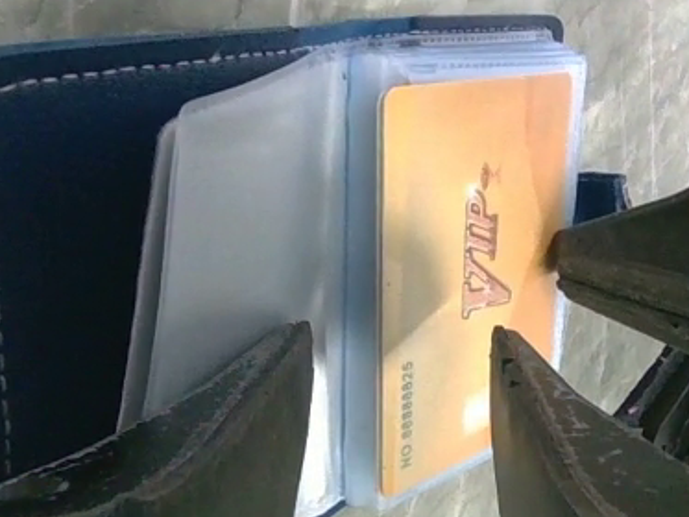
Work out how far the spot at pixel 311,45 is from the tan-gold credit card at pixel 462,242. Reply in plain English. The straight-line distance between the spot at pixel 311,45 and the tan-gold credit card at pixel 462,242 is 5.0 centimetres.
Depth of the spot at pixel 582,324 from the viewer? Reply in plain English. The spot at pixel 582,324 sits 26.1 centimetres from the camera.
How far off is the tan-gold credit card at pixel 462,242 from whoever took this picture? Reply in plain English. The tan-gold credit card at pixel 462,242 is at a depth of 16.1 centimetres.
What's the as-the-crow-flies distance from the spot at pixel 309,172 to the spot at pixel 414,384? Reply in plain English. The spot at pixel 309,172 and the spot at pixel 414,384 are 5.1 centimetres apart.
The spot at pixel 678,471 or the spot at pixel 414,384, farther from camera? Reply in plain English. Measured from the camera, the farther of the spot at pixel 678,471 and the spot at pixel 414,384 is the spot at pixel 414,384.
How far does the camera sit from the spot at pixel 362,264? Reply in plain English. The camera sees the spot at pixel 362,264 at a depth of 15.2 centimetres.
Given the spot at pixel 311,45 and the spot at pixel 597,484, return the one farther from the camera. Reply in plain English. Depth comparison of the spot at pixel 311,45 and the spot at pixel 597,484: the farther is the spot at pixel 311,45.
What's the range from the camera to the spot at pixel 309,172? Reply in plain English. Along the camera's viewing axis, the spot at pixel 309,172 is 14.0 centimetres out.
